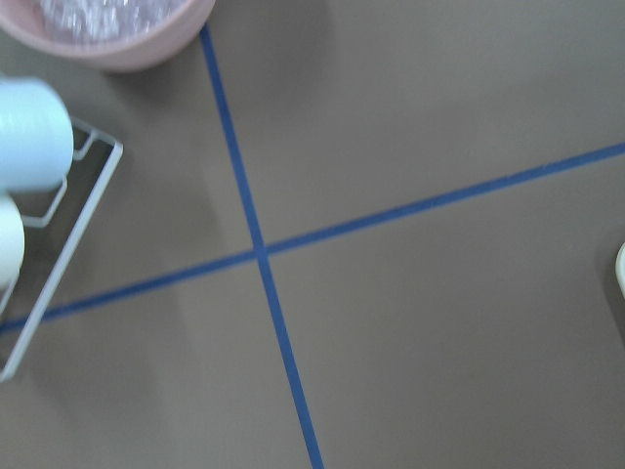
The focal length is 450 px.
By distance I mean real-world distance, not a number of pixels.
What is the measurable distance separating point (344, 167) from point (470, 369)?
211 mm

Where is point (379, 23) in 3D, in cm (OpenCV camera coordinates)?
(6.2, -19.9, 42.5)

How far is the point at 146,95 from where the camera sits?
16.69 inches

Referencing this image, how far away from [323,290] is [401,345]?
0.084 meters

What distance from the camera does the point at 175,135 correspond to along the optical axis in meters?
0.421

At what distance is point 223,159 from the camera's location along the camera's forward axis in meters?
0.419

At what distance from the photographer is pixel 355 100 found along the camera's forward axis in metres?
0.420

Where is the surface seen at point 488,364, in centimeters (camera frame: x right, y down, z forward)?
(15.4, 11.2, 39.9)

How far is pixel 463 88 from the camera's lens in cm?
41.9

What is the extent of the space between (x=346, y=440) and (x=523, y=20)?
416 millimetres

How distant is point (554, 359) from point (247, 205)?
30.4 cm

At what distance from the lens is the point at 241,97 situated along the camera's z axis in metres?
0.422

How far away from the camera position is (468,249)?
1.337ft

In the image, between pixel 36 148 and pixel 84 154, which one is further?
pixel 84 154

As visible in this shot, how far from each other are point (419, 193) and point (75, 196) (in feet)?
1.029

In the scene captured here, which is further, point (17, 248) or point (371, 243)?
point (371, 243)

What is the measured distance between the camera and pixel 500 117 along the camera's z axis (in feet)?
1.366

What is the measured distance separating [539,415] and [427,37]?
0.354m

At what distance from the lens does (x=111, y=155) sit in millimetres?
413

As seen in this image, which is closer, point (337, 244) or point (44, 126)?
point (44, 126)

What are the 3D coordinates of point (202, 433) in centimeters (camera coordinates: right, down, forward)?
(-9.7, 17.2, 39.8)
